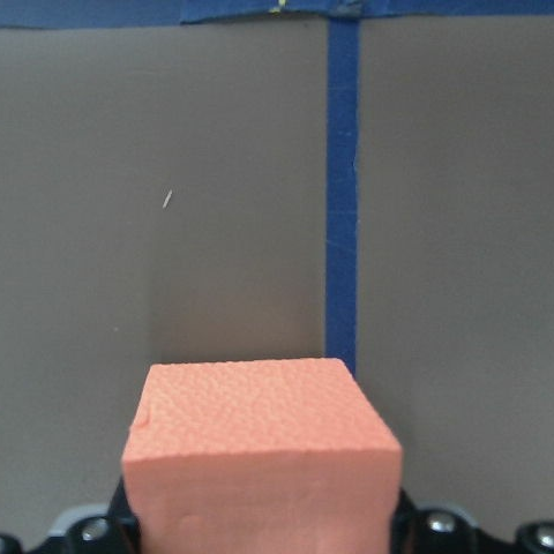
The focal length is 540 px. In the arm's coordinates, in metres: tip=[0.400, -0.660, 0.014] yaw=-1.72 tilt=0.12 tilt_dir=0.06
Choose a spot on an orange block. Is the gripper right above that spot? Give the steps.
Orange block: at (268, 456)
Going straight down, the gripper lands at: (249, 470)
Error right in the image: about 0.002 m
Error up in the image: about 0.018 m
Image right, in the arm's axes = (cos(yaw), sin(yaw)) = (cos(-1.72), sin(-1.72)) = (-0.149, -0.989)
Image up, in the arm's axes = (-sin(yaw), cos(yaw)) = (0.989, -0.149)
Move = error right * image right + error up * image up = 0.002 * (-0.149, -0.989) + 0.018 * (0.989, -0.149) = (0.018, -0.005) m
Target = tip + move = (0.400, -0.660) + (0.018, -0.005) = (0.418, -0.665) m
Length of the move = sqrt(0.018^2 + (-0.005)^2) = 0.019 m
Lined up (within 0.02 m)? 0.019 < 0.02, so yes
